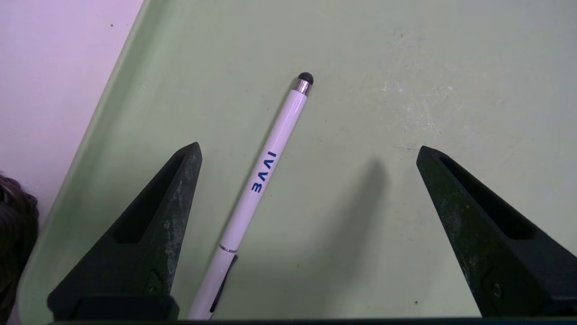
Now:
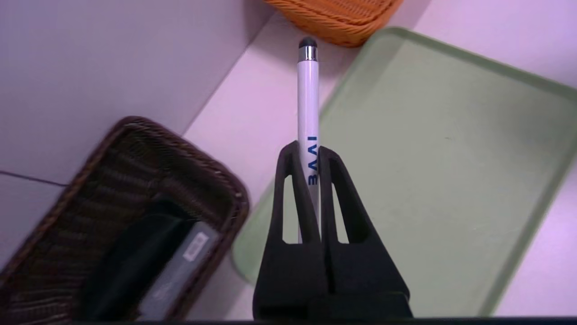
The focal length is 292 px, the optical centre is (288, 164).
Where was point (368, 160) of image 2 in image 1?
[329, 34]
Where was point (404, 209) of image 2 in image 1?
[419, 142]
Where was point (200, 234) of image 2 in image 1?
out of view
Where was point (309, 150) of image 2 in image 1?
moved
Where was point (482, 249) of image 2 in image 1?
[570, 201]
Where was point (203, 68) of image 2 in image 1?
out of view
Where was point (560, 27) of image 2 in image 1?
out of view
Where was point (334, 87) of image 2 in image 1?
out of view
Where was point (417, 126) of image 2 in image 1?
out of view
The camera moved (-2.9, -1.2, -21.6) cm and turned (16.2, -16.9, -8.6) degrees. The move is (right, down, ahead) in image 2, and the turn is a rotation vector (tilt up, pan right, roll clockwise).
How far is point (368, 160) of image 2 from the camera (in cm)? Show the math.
Match in image 1: (329, 34)
Lens distortion: small
Without the rotation = (329, 34) rotated by (-16.2, 16.9, 8.6) degrees = (430, 131)
Shift in x = 430 - 368 = 62 px
Pixels from centre = 430 - 288 = 142 px
Depth = (focal length * move right - pixels from centre * move ahead) / shift = (292 * (-2.9) - 142 * (-21.6)) / 62 = (-846.8 - (-3067.2)) / 62 = 2220.4 / 62 = 35.8 cm
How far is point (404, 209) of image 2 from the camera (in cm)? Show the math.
Match in image 1: (419, 142)
Lens distortion: small
Without the rotation = (419, 142) rotated by (-16.2, 16.9, 8.6) degrees = (545, 263)
Shift in x = 545 - 404 = 141 px
Pixels from centre = 545 - 288 = 257 px
Depth = (focal length * move right - pixels from centre * move ahead) / shift = (292 * (-2.9) - 257 * (-21.6)) / 141 = (-846.8 - (-5551.2)) / 141 = 4704.4 / 141 = 33.4 cm
